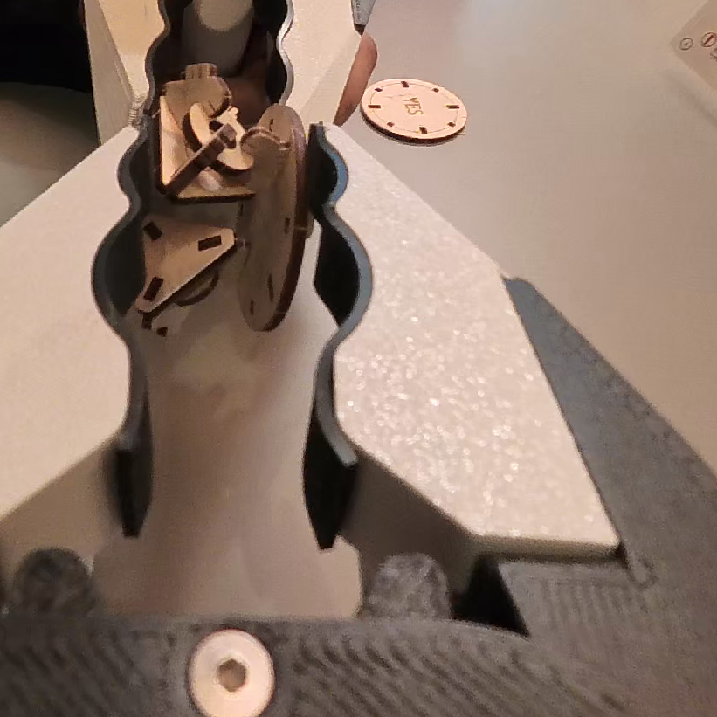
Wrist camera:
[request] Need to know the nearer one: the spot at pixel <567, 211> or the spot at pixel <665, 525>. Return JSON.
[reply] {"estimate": "spot at pixel <665, 525>"}
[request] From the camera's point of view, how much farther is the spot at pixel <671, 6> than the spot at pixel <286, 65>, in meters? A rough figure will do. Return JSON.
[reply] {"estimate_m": 0.29}
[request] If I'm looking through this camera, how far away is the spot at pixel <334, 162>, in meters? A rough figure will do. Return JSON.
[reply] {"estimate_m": 0.11}
